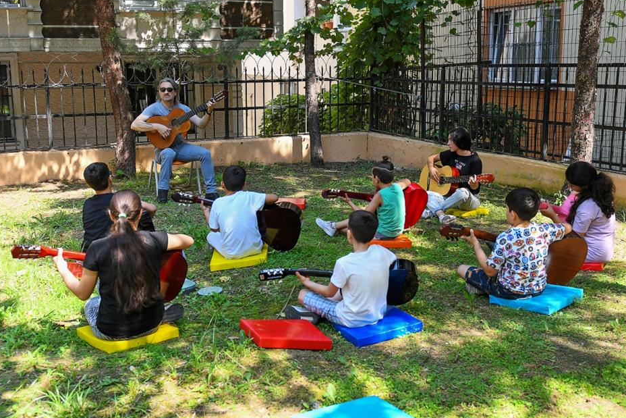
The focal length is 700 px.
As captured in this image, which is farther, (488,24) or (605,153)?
(488,24)

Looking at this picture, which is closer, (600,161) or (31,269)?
(31,269)

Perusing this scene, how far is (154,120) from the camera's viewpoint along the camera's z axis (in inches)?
365

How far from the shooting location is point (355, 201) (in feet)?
29.5

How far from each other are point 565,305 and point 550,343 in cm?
76

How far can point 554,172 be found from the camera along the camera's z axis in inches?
363

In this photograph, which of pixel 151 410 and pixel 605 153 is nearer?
pixel 151 410

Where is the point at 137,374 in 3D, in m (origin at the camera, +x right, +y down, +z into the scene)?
(-1.05, 0.99, 4.26)

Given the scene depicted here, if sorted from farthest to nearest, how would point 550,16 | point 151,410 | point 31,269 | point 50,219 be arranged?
point 550,16
point 50,219
point 31,269
point 151,410

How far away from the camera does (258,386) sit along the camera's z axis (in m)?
4.16

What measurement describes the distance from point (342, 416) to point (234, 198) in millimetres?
2983

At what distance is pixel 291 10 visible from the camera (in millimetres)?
27829

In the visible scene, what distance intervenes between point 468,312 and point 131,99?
12919 mm

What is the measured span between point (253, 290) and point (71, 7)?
11167 mm

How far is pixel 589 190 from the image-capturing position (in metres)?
6.02

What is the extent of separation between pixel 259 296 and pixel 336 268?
47.4 inches

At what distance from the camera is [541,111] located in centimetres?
1039

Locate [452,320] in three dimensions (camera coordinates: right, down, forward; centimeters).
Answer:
(103, 82, 519)

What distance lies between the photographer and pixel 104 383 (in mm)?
4127

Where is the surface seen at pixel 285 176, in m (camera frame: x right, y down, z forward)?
(-0.44, -0.51, 11.03)

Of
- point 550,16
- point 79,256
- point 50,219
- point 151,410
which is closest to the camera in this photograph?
point 151,410

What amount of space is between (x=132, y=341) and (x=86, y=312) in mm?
394

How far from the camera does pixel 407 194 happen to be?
281 inches
